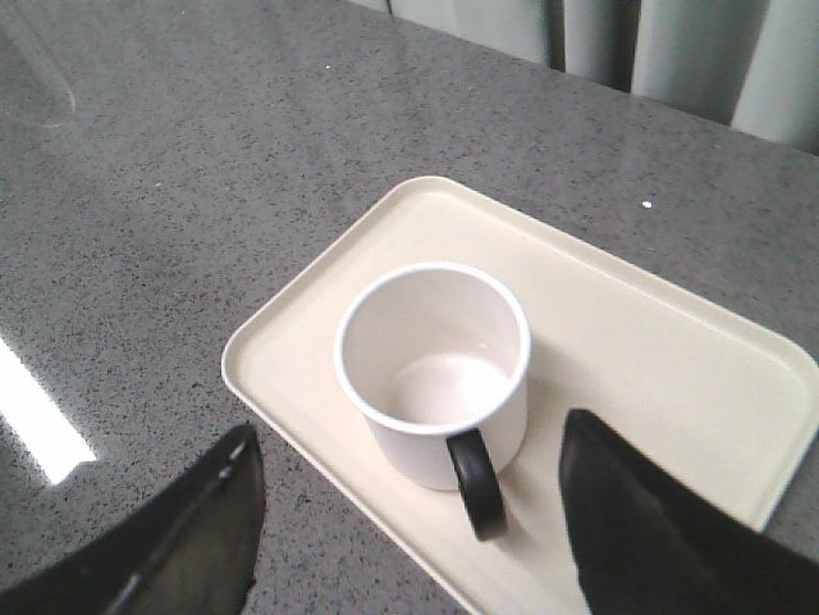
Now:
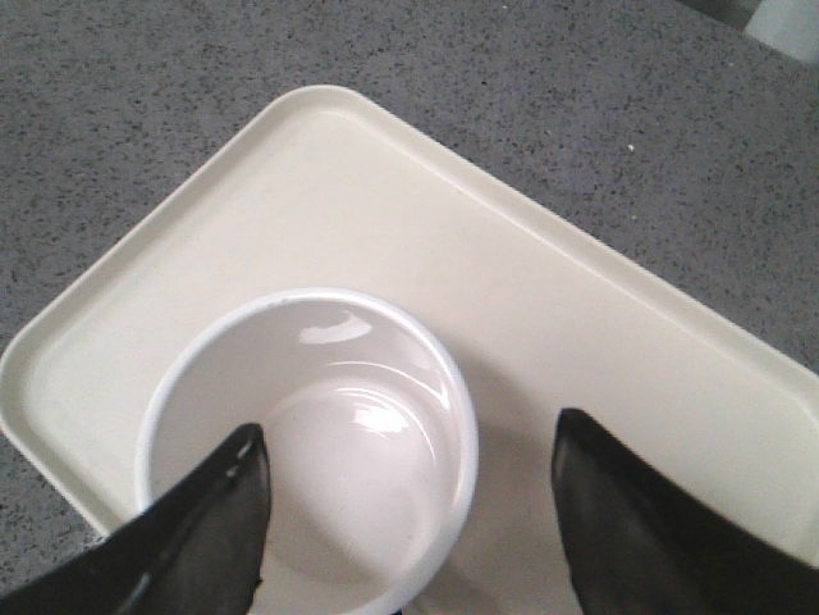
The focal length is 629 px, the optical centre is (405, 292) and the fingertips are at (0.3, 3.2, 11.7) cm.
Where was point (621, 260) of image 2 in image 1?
[641, 274]
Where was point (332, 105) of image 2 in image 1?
[433, 189]
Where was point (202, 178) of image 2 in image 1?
[350, 235]
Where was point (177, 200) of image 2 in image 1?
[335, 248]
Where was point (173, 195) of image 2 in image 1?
[333, 245]
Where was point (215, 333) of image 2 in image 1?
[366, 298]
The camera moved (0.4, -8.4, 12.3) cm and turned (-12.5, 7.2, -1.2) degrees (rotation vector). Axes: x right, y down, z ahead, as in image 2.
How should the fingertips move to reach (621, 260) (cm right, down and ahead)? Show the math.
In image 1: (641, 274)
Lens distortion: small
Corrected for the turn = (641, 274) rotated by (12.5, -7.2, 1.2) degrees = (561, 141)
Disparity in y = 141 - 260 = -119 px
Pixels from centre = 141 - 292 = -151 px
Depth = (focal length × move down - pixels from centre × move ahead) / disparity = (629 × (-8.4) - (-151) × 12.3) / (-119) = (-5283.6 - (-1857.3)) / (-119) = -3426.3 / (-119) = 28.8 cm
Right of the camera = (x - centre x) × depth / focal length = (621 - 405) × 28.8 / 629 = 9.9 cm
Down from the camera = (y - centre y) × depth / focal length = (260 - 292) × 28.8 / 629 = -1.5 cm
Offset = (right, down, depth) - fingertips = (9.9, -1.5, 28.8) - (0.3, 3.2, 11.7) = (9.6, -4.7, 17.1) cm
If I closed now, would that point be between the fingertips? no
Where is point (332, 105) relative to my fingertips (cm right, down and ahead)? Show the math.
In image 1: (433, 189)
Lens distortion: small
Corrected for the turn = (433, 189) rotated by (12.5, -7.2, 1.2) degrees = (357, 40)
Disparity in y = 40 - 105 = -65 px
Pixels from centre = 40 - 292 = -252 px
Depth = (focal length × move down - pixels from centre × move ahead) / disparity = (629 × (-8.4) - (-252) × 12.3) / (-65) = (-5283.6 - (-3099.6)) / (-65) = -2184 / (-65) = 33.6 cm
Right of the camera = (x - centre x) × depth / focal length = (332 - 405) × 33.6 / 629 = -3.9 cm
Down from the camera = (y - centre y) × depth / focal length = (105 - 292) × 33.6 / 629 = -10.0 cm
Offset = (right, down, depth) - fingertips = (-3.9, -10.0, 33.6) - (0.3, 3.2, 11.7) = (-4.2, -13.2, 21.9) cm
If I closed now, would that point be between the fingertips? no
